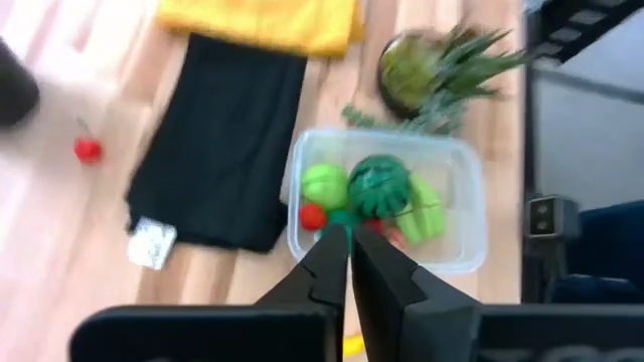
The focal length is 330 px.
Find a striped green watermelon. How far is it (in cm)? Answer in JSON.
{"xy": [378, 180], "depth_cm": 29.4}
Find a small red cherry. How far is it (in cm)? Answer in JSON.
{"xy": [314, 219], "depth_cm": 31.3}
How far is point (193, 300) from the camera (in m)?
0.32
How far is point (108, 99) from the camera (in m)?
0.36
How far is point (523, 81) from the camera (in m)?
0.44
